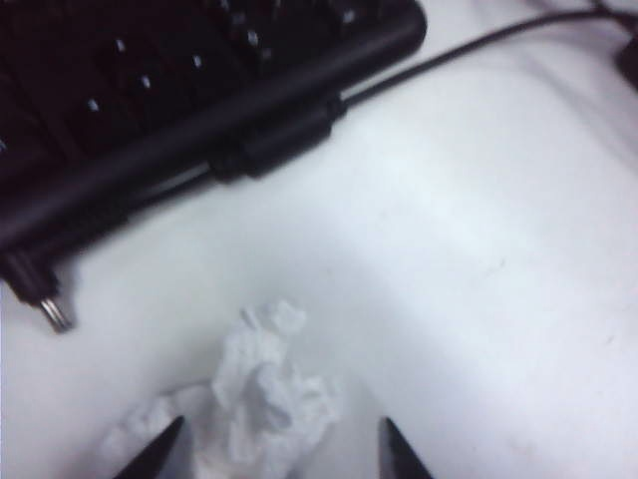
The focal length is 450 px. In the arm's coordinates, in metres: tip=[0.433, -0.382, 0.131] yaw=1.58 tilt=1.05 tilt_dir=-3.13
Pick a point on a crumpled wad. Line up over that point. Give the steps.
Crumpled wad: pixel (262, 394)
Going straight down, the gripper lands at: (288, 434)
Offset right in the picture: about -0.006 m
Offset up in the picture: about 0.008 m
Picture right, in the arm's axes = (cos(yaw), sin(yaw)) = (cos(1.58), sin(1.58)) = (-0.009, 1.000)
Picture up, in the arm's axes = (-sin(yaw), cos(yaw)) = (-1.000, -0.009)
Move = offset right * picture right + offset up * picture up = -0.006 * (-0.009, 1.000) + 0.008 * (-1.000, -0.009) = (-0.008, -0.006) m
Target = tip + move = (0.433, -0.382) + (-0.008, -0.006) = (0.425, -0.388) m
Distance to move = sqrt((-0.008)^2 + (-0.006)^2) = 0.010 m
Lined up already (within 0.02 m)? 0.010 < 0.02, so yes
